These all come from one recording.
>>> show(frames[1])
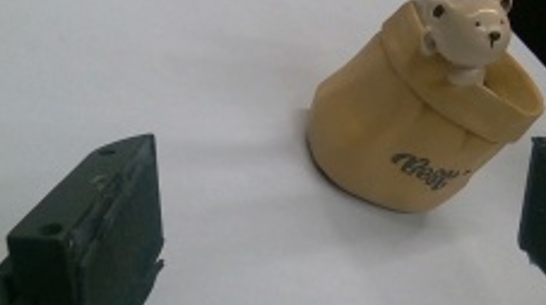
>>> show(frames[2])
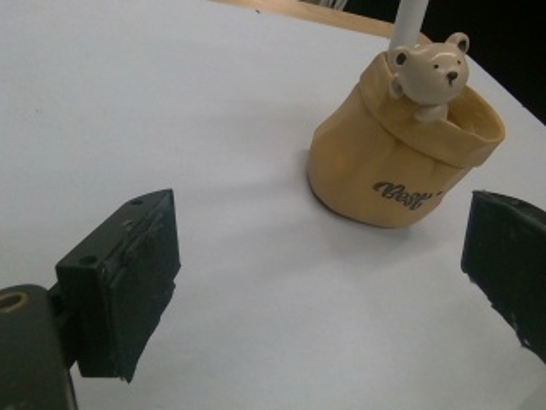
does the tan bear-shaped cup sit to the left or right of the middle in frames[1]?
Right
